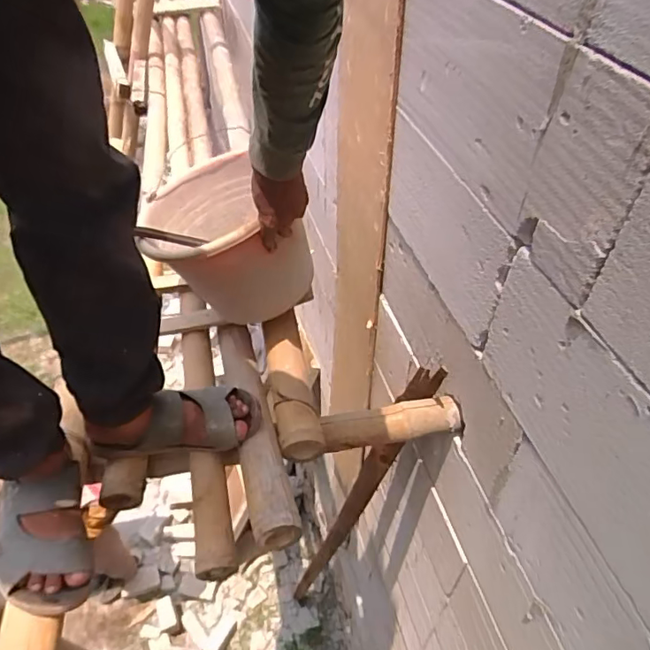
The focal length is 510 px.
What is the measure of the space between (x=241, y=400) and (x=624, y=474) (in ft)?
1.666

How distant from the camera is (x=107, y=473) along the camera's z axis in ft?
2.400

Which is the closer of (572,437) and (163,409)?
(572,437)

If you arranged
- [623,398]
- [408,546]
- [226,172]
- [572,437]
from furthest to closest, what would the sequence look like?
[408,546]
[226,172]
[572,437]
[623,398]

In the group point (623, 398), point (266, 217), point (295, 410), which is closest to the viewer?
point (623, 398)

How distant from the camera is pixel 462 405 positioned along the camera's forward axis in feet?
2.635

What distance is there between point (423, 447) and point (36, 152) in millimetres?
815

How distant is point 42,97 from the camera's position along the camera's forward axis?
468mm

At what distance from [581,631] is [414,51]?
0.770 m

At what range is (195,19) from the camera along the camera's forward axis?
213.1 cm

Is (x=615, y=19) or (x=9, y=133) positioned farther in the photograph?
(x=9, y=133)

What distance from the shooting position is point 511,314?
614 mm

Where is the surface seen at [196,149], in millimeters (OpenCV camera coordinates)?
(-372, -510, 1507)

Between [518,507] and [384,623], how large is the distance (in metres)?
1.410

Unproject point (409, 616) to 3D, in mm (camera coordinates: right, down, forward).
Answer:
(231, 801, 1389)

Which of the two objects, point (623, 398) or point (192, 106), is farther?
point (192, 106)

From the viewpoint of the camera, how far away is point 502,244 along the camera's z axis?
607 mm

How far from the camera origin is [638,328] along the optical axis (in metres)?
0.423

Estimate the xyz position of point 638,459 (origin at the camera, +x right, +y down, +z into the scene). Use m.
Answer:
(0.278, 0.119, 0.450)

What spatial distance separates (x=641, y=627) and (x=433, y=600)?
726mm

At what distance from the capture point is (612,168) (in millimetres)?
422

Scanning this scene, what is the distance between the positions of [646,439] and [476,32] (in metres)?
0.461

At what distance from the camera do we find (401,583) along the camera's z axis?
1406mm
